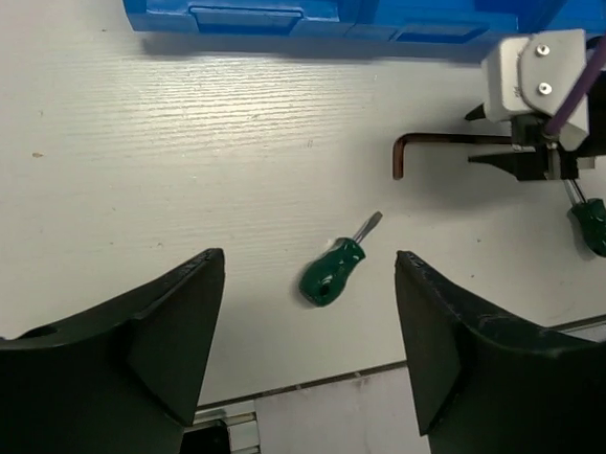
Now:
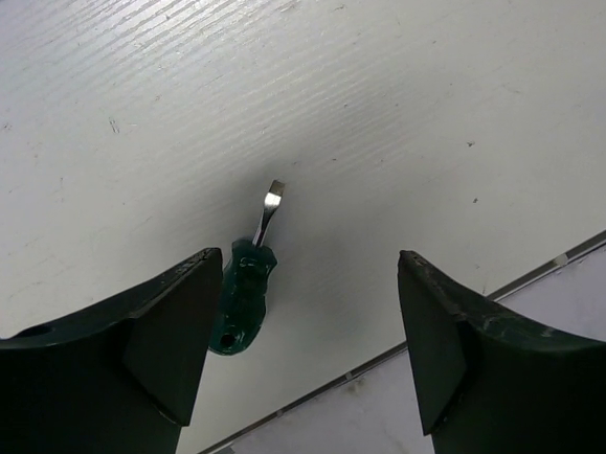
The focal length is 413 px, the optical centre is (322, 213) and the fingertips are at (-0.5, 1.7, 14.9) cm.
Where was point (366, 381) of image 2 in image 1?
[370, 381]
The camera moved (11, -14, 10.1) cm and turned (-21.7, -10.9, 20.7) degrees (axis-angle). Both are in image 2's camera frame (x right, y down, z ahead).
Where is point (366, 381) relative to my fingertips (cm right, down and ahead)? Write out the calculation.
Same point in image 1: (370, 381)
Lens distortion: small
With the camera's turn undone = (370, 381) rotated by (21.7, 10.9, -20.7) degrees = (474, 182)
Disparity in y = 182 - 381 = -199 px
Pixels from centre = 182 - 213 = -31 px
Depth = (focal length * move down - pixels from centre * move ahead) / disparity = (413 * (-14) - (-31) * 10.1) / (-199) = (-5782 - (-313.1)) / (-199) = -5468.9 / (-199) = 27.5 cm
Right of the camera = (x - centre x) * depth / focal length = (366 - 322) * 27.5 / 413 = 2.9 cm
Down from the camera = (y - centre y) * depth / focal length = (381 - 213) * 27.5 / 413 = 11.2 cm
Offset = (right, down, depth) - fingertips = (2.9, 11.2, 27.5) - (-0.5, 1.7, 14.9) = (3.4, 9.5, 12.6) cm
Is that point where the fingertips would close? no
